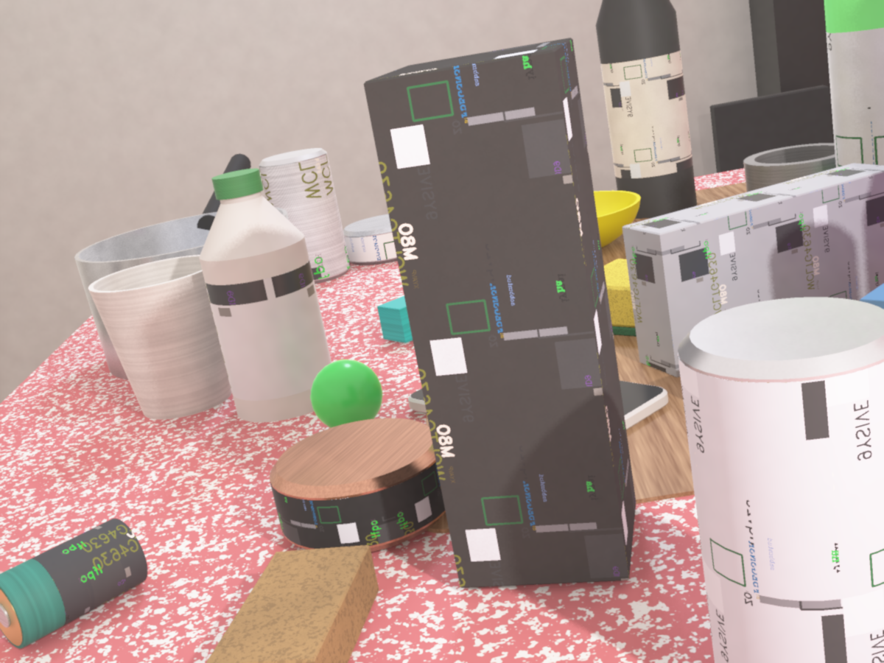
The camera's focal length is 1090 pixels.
between the ball near x=346, y=393 and the battery near x=69, y=581 which is further from camera
The ball
I want to know how far the box near x=754, y=253 is from the camera. Spell it out.
Sixty-four centimetres
distance the battery near x=69, y=581 and the box near x=754, y=253
Spell it out.
Forty-one centimetres
